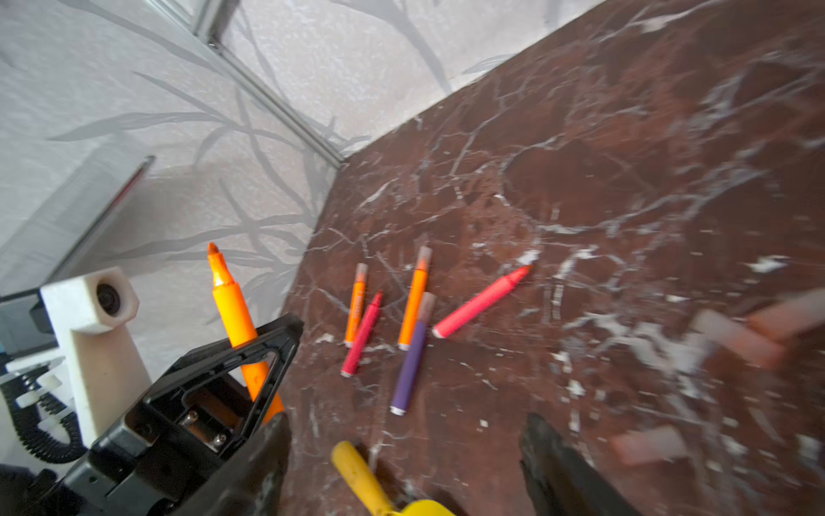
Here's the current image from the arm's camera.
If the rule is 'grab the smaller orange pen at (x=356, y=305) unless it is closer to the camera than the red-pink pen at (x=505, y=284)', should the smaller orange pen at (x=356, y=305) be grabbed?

yes

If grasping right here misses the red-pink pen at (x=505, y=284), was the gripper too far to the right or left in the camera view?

left

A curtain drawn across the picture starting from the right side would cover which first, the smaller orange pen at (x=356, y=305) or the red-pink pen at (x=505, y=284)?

the red-pink pen

